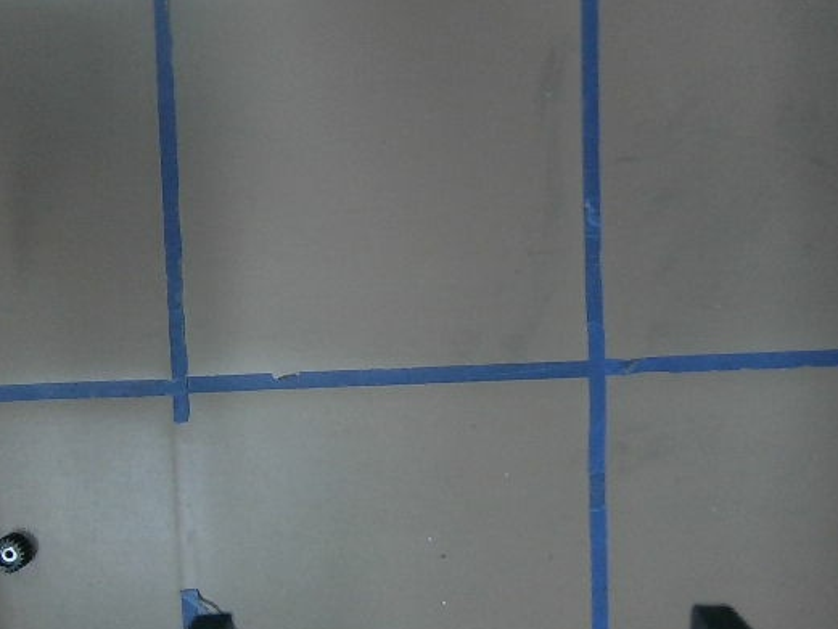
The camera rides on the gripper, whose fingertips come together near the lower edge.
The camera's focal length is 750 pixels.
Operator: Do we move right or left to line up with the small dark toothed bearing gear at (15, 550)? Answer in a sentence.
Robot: With the gripper as reference, the small dark toothed bearing gear at (15, 550) sits to the left.
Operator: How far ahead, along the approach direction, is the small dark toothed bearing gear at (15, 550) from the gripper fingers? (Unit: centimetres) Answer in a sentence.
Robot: The forward distance from the fingertips along the approach axis to the small dark toothed bearing gear at (15, 550) is 27.4 cm.
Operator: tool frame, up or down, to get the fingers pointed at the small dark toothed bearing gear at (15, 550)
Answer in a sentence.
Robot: In the gripper's frame, pointing straight at the small dark toothed bearing gear at (15, 550) requires the gripper to move down.
